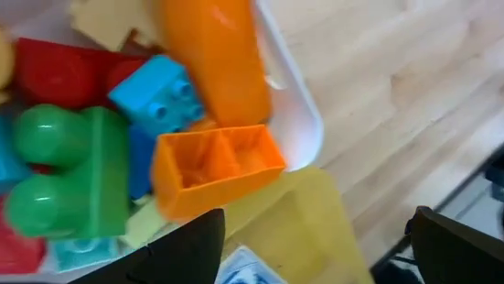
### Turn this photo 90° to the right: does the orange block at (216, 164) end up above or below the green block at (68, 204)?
Below.

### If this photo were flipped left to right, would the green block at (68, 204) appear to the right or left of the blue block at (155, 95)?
Right.

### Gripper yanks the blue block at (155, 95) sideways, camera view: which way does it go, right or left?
Right.

